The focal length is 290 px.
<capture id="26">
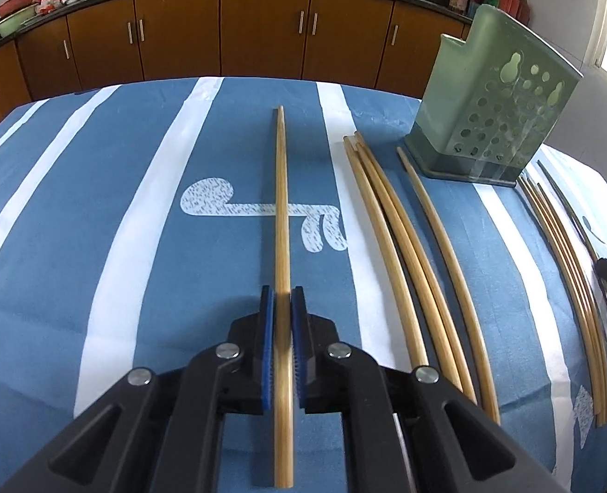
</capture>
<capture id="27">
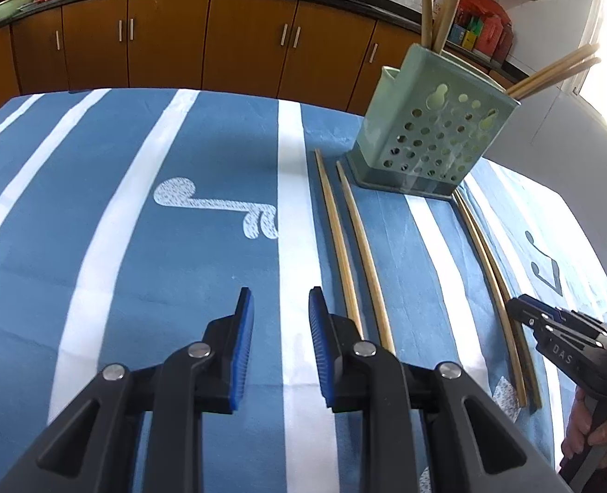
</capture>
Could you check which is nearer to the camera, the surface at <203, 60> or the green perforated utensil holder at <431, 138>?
The green perforated utensil holder at <431, 138>.

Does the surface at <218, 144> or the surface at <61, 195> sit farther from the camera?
The surface at <218, 144>.

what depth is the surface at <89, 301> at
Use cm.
13.4 centimeters.

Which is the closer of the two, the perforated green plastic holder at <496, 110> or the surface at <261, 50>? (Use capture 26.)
The perforated green plastic holder at <496, 110>.

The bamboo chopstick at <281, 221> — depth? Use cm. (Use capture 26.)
15.4 centimeters.

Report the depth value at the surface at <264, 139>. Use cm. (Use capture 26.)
20.7 centimeters.

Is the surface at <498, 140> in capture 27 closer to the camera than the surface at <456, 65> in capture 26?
No.

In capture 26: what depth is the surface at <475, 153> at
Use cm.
19.4 centimeters.

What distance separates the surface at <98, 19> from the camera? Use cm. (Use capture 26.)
68.5 centimeters.

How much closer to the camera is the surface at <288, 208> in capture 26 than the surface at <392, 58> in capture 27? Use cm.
97.6 centimeters.

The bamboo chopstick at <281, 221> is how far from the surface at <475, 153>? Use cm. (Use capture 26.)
17.0 centimeters.

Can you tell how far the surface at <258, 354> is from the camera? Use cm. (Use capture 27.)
15.0 centimeters.

